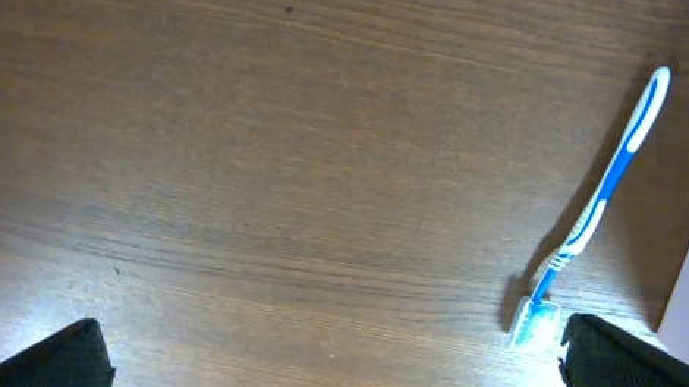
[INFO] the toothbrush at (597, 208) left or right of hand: Right
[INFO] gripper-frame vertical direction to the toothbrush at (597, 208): Down
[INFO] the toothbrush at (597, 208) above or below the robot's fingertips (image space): Above
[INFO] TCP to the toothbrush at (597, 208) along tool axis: 17.5 centimeters
